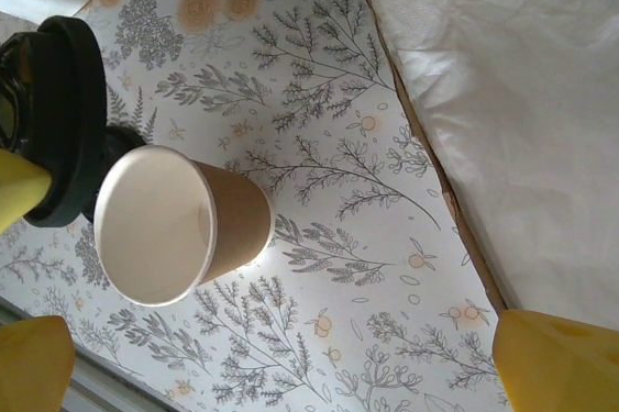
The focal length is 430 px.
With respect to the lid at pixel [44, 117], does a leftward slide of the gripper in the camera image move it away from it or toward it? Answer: toward it
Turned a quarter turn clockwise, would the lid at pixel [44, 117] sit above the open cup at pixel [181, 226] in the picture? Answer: yes
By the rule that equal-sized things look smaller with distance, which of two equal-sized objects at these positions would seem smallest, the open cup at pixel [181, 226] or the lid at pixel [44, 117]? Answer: the open cup
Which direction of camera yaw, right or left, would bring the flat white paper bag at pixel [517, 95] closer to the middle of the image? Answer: right
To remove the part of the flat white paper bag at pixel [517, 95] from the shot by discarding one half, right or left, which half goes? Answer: right
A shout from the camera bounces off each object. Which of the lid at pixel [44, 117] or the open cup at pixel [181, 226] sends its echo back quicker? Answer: the lid
